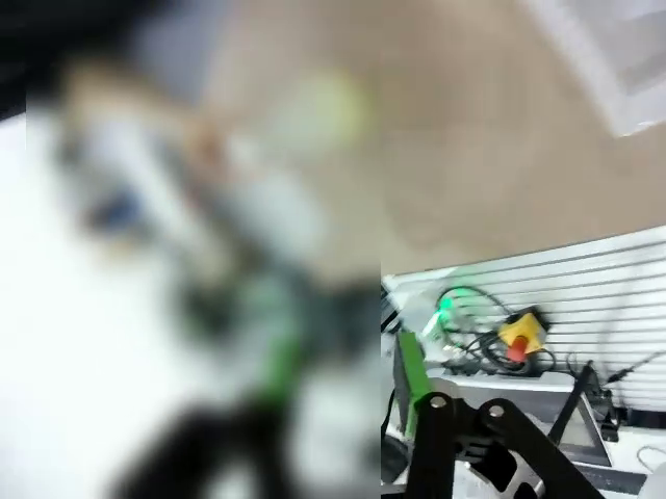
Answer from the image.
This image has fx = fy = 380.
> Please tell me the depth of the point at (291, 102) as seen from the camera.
That's 61.7 cm.
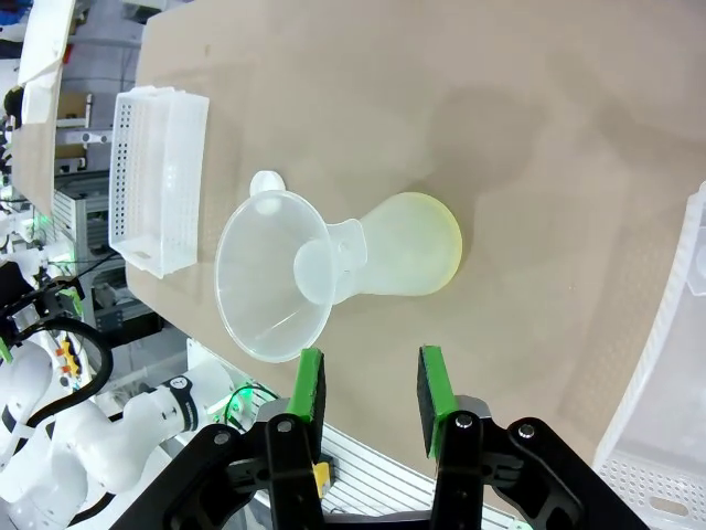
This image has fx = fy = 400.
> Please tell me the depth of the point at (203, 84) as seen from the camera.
That's 55.0 cm.
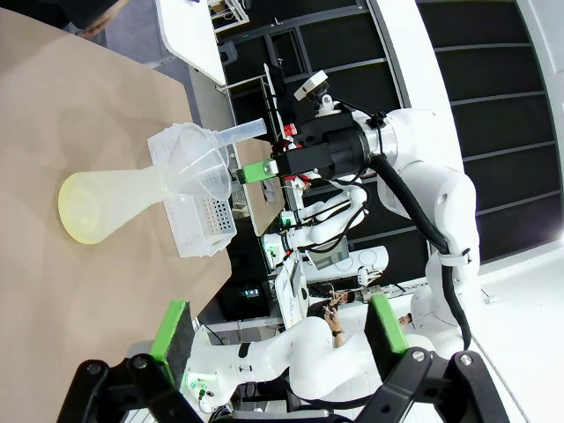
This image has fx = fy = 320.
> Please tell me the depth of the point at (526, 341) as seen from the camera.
That's 272.3 cm.
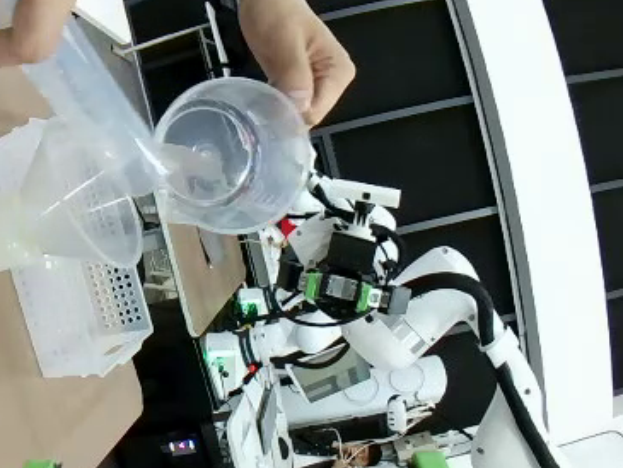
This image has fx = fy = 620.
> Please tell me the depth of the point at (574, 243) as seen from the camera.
That's 449.4 cm.
